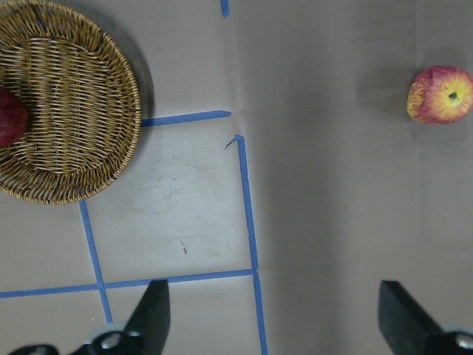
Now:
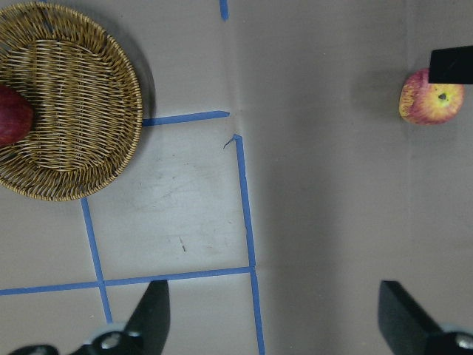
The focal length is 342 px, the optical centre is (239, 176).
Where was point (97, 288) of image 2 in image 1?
[97, 291]
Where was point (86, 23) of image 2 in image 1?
[81, 20]
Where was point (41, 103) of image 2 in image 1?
[36, 104]
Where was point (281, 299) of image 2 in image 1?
[284, 302]
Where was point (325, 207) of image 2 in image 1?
[329, 209]
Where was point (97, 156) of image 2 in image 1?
[94, 158]
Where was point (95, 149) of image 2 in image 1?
[93, 150]
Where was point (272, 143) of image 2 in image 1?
[275, 143]
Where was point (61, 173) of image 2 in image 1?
[58, 175]
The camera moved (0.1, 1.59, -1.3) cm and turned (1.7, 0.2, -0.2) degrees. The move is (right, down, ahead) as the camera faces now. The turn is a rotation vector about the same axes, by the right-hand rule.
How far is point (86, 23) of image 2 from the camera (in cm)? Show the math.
Match in image 1: (81, 20)
Lens distortion: small
Corrected for the turn = (81, 20) rotated by (-1.7, -0.2, 0.2) degrees = (82, 31)
Disparity in y = 31 - 23 = 8 px, too small to triangulate
Depth by eye ≈ 41.9 cm
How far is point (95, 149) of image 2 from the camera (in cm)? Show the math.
Match in image 1: (93, 150)
Lens distortion: small
Corrected for the turn = (93, 150) rotated by (-1.7, -0.2, 0.2) degrees = (92, 160)
Disparity in y = 160 - 149 = 11 px
Pixels from centre = 160 - 176 = -16 px
Depth = (focal length × move down - pixels from centre × move ahead) / disparity = (342 × 1.59 - (-16) × (-1.3)) / 11 = (543.78 - 20.8) / 11 = 522.98 / 11 = 47.5 cm
